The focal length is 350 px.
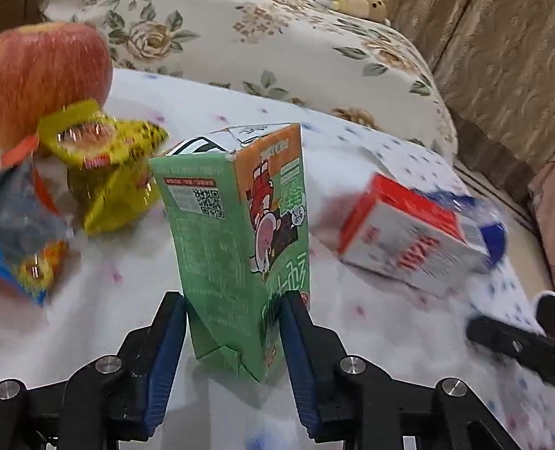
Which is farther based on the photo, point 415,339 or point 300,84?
point 300,84

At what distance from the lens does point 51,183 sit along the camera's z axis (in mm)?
161

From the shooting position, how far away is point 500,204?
1.766m

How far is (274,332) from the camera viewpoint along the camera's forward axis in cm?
11.7

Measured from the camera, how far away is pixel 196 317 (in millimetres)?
116

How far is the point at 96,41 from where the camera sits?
0.154 metres

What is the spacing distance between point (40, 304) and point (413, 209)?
0.190m

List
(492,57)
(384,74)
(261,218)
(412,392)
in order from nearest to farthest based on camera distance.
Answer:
(412,392) < (261,218) < (384,74) < (492,57)

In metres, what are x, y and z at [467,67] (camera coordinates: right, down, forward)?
(1.106, -0.859, 1.608)

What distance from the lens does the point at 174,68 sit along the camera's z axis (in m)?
0.859

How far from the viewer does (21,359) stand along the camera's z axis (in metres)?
0.099

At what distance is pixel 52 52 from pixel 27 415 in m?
0.159

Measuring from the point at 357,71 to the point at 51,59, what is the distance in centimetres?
78.9

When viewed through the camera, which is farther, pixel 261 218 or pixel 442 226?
pixel 442 226

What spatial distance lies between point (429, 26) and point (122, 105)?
6.290ft

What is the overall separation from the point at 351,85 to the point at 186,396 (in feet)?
2.703

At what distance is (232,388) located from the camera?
5.08 inches

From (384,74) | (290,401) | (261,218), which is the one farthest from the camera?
(384,74)

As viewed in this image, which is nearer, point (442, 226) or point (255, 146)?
point (255, 146)

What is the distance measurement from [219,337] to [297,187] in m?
0.058

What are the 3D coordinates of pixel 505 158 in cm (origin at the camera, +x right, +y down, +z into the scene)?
(144.7, -39.1, 181.5)

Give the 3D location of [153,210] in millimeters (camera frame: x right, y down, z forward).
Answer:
(-66, -7, 178)

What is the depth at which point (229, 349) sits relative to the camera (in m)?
0.118
